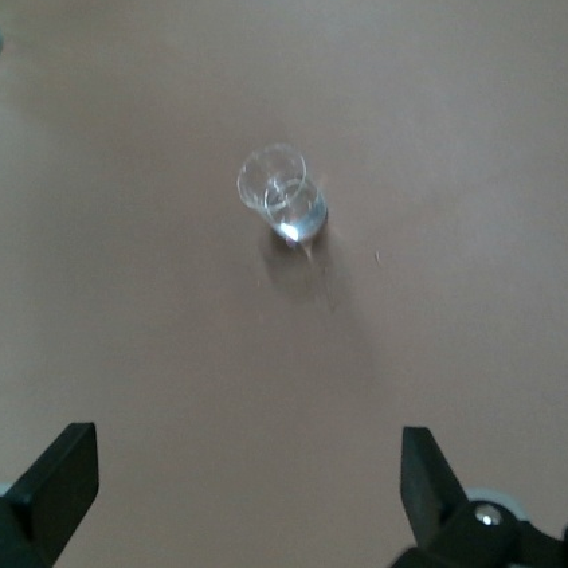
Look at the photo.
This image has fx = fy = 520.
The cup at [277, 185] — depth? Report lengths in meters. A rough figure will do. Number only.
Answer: 0.41
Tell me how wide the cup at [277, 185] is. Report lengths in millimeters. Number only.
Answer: 51
